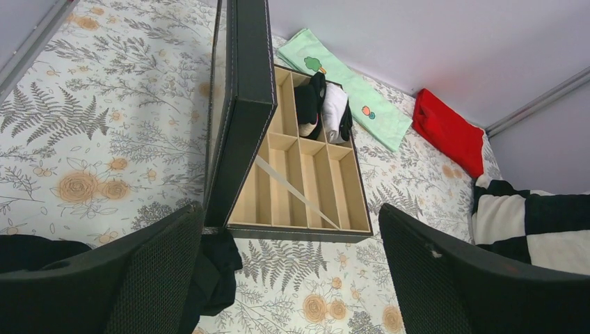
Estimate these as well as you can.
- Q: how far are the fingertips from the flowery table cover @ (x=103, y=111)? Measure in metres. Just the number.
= 0.420
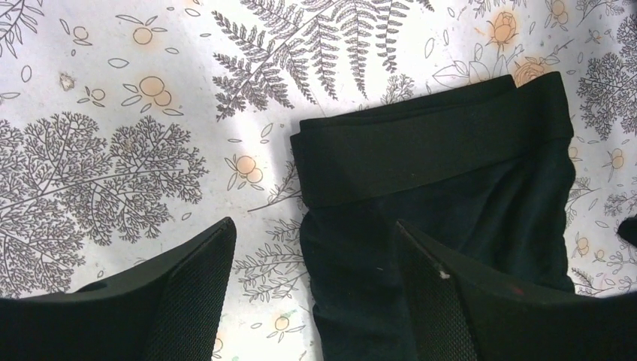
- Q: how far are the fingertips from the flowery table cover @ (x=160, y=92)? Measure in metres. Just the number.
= 0.102
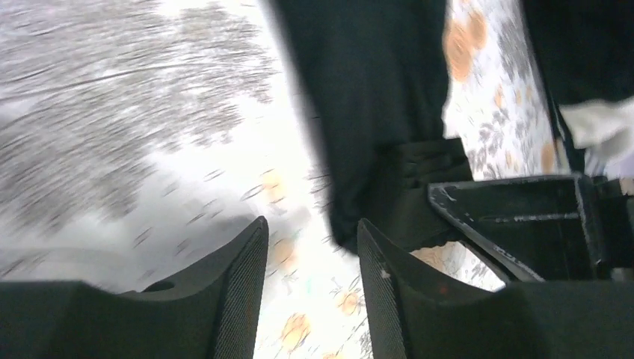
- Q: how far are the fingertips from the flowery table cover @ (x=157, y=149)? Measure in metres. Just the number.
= 0.073
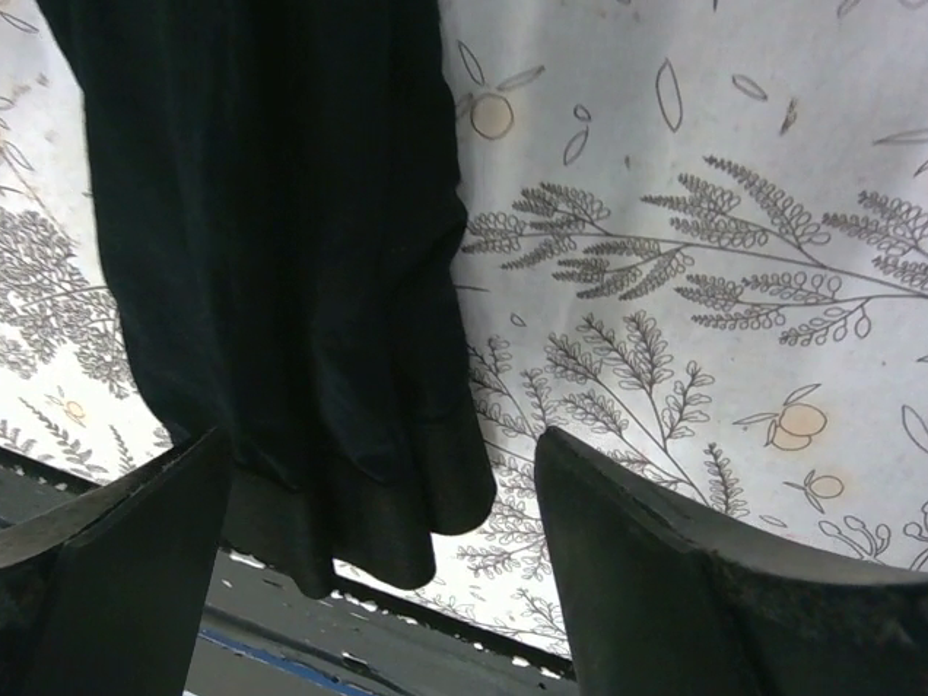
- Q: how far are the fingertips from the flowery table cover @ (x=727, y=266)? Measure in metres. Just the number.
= 0.084
